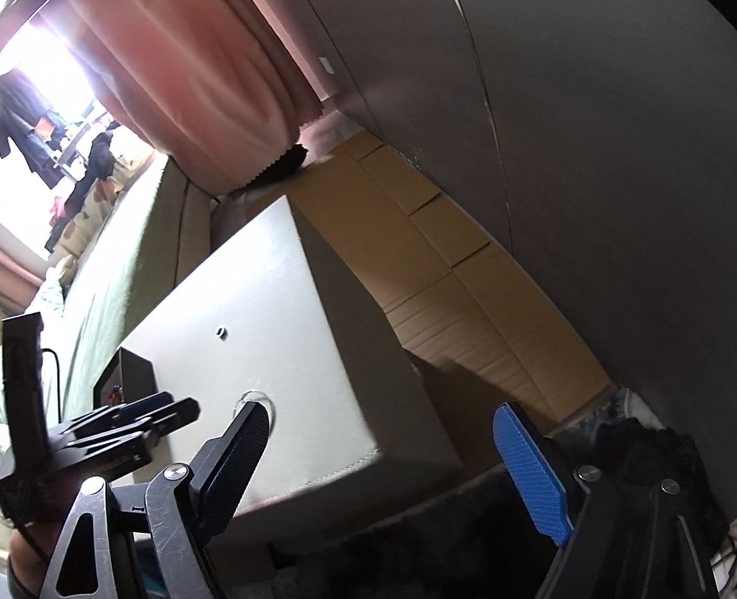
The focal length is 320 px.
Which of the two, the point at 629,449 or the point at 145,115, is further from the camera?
the point at 145,115

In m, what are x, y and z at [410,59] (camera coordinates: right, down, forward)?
(0.081, -0.494, 0.526)

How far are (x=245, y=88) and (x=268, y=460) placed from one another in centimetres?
144.1

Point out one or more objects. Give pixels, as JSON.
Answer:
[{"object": "hoop", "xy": [255, 395]}, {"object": "pink curtain", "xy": [205, 63]}]

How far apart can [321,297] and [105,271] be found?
0.989 m

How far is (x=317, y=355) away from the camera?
0.264 metres

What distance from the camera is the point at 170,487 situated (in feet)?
0.197

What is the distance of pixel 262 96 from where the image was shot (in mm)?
1153

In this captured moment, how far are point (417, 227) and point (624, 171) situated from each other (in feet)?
2.207

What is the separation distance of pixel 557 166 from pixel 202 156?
57.72 inches

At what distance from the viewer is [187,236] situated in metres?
1.067

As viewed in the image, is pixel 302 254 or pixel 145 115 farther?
pixel 145 115

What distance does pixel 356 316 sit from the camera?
0.389 metres

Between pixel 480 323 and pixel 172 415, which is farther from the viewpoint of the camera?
pixel 480 323

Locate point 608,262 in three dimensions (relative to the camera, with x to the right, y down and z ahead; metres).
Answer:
(0.338, -0.059, 0.366)

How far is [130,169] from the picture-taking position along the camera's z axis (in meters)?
1.342

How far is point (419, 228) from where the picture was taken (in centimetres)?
89.9

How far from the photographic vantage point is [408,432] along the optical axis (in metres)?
0.279
